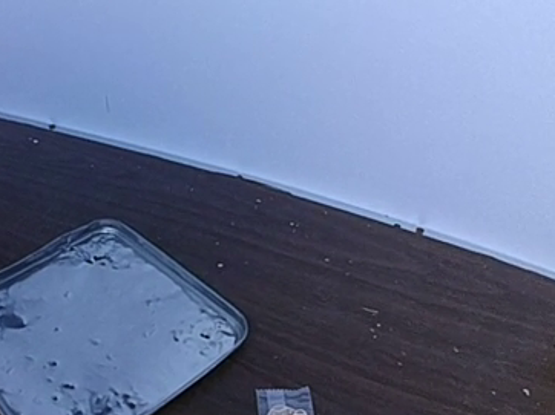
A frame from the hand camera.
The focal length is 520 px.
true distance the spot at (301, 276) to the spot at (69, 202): 0.240 meters
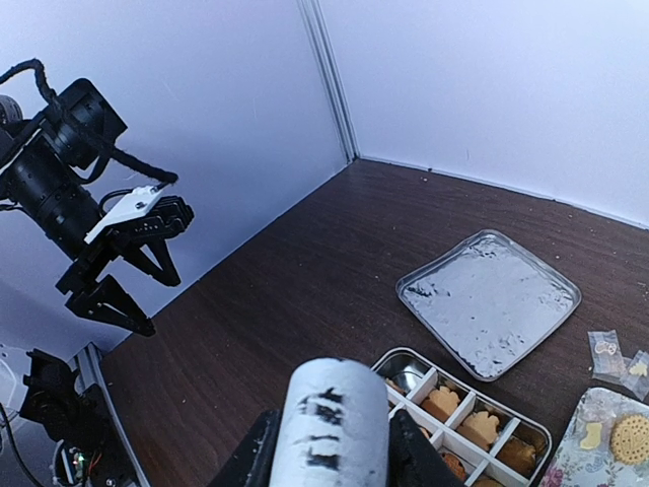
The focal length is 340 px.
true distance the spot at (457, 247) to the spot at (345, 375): 0.435 meters
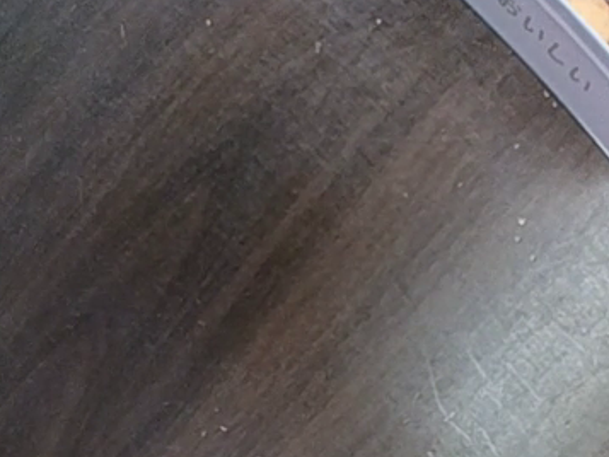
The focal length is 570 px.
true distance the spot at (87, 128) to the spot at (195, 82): 0.052 meters
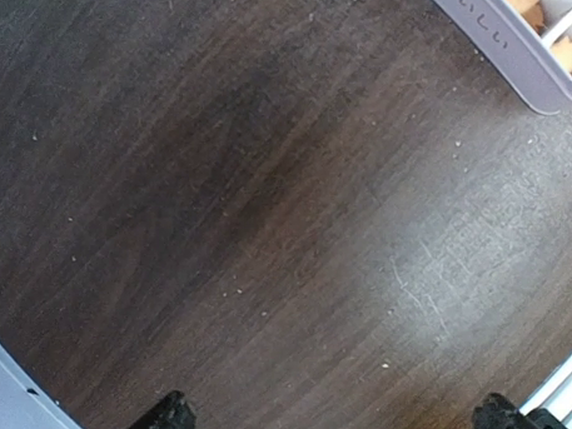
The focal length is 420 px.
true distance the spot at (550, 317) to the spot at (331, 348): 0.147 meters
